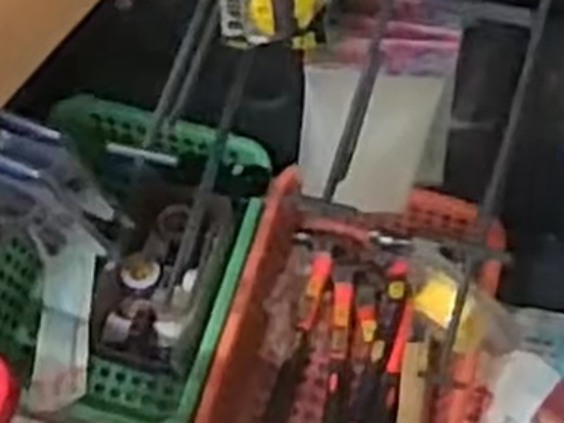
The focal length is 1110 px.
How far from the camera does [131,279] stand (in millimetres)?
1350

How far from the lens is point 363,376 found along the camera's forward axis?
1.289m

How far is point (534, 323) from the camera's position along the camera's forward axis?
50.25 inches

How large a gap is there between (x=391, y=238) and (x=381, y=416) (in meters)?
0.227

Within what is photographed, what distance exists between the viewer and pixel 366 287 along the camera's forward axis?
1352 mm

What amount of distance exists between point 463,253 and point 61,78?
1.716ft

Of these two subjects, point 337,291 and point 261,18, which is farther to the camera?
point 337,291

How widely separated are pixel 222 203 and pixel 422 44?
0.670 metres

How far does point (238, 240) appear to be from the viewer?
130.3cm

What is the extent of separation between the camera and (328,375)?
4.326 ft

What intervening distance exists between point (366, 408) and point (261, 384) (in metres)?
0.128

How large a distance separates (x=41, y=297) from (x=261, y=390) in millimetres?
289

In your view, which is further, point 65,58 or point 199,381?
point 199,381

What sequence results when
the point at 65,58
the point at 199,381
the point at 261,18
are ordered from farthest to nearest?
1. the point at 199,381
2. the point at 65,58
3. the point at 261,18

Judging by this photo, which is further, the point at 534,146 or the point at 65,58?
the point at 534,146

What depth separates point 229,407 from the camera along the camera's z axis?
50.10 inches

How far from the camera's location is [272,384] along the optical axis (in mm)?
1320

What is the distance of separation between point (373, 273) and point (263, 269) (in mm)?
140

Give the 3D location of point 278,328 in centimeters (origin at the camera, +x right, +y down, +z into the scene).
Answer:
(-0.4, 14.0, 133.6)

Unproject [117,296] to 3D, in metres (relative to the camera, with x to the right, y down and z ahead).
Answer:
(-0.194, 0.101, 1.337)

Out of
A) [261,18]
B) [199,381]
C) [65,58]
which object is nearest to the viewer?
[261,18]

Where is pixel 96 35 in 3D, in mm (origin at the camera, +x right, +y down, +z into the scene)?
(-170, -161, 1041)

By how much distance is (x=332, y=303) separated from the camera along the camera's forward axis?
134.9cm
